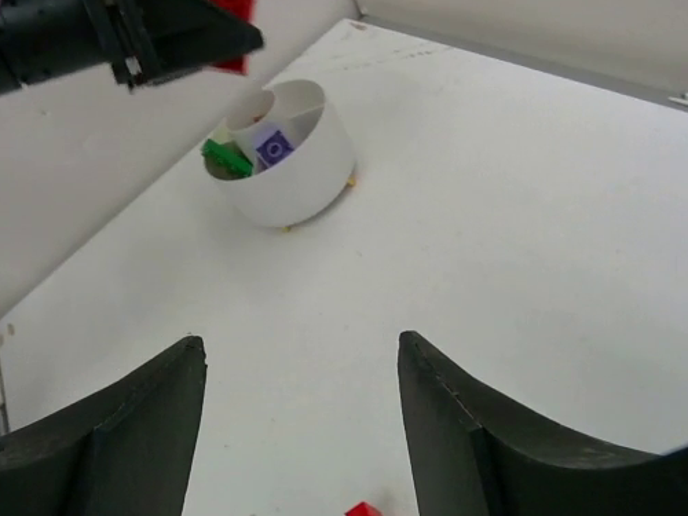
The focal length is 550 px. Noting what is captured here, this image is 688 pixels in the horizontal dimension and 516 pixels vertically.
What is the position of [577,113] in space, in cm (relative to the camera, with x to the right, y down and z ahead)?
(21.9, -13.6, 52.2)

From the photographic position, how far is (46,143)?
2.322 feet

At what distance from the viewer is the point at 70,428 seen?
81 mm

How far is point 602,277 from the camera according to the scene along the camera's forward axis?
41.3 cm

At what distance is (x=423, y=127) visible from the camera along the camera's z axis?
1.986 feet

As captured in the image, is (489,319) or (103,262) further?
(103,262)

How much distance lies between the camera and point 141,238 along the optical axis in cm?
72.1

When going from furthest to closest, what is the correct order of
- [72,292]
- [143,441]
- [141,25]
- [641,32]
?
[72,292] → [641,32] → [141,25] → [143,441]

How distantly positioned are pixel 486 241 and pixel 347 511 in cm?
24.8

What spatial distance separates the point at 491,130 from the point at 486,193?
0.084m

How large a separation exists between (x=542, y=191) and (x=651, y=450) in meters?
0.232

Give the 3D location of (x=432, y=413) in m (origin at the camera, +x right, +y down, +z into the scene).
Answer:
(0.017, 0.029, 0.102)

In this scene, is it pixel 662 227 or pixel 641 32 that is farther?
pixel 641 32

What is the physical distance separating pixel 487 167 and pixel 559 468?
1.653 ft

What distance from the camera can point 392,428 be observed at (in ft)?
1.342

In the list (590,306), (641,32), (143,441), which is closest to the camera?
(143,441)

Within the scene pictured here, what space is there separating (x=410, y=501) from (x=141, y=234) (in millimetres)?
520

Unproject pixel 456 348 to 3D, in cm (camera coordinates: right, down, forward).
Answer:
(8.7, 7.1, 42.8)

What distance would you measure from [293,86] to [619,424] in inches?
17.35

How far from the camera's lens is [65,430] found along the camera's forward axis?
0.080 metres

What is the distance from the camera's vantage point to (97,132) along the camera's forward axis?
738 millimetres

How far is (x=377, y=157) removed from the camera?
0.609 m

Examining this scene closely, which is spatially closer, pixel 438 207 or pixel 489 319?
pixel 489 319
